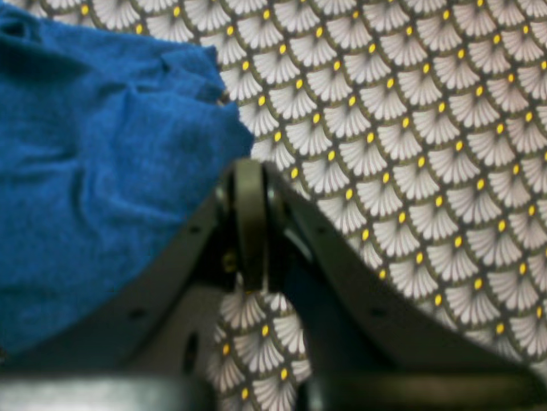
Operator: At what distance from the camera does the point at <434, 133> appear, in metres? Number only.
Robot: 0.209
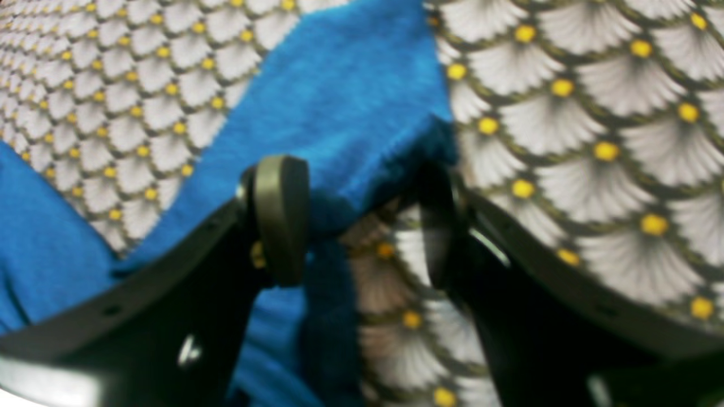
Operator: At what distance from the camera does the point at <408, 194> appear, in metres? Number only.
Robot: 0.122
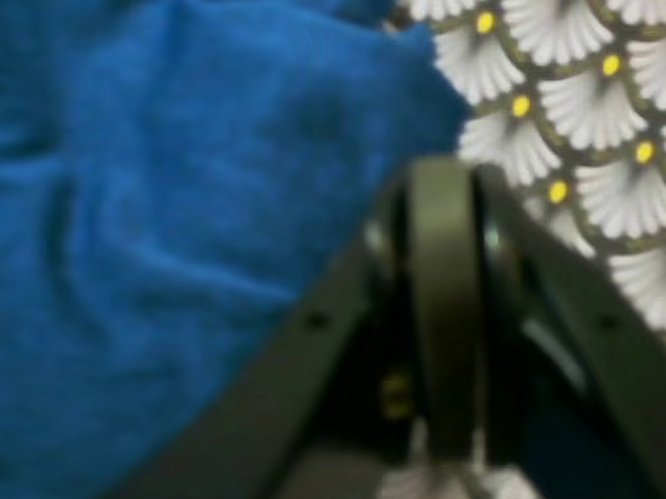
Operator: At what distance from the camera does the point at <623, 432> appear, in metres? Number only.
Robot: 0.062
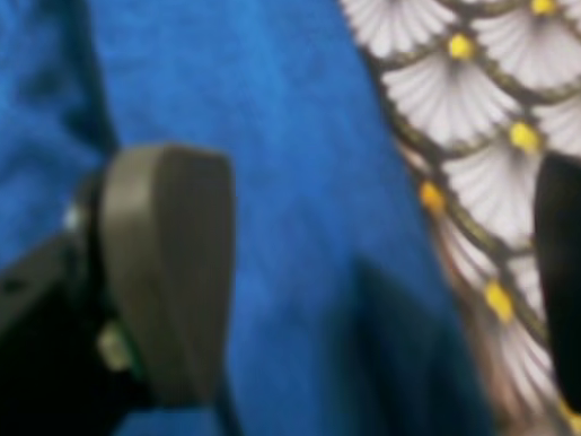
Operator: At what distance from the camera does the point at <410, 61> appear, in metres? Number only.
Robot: 0.161
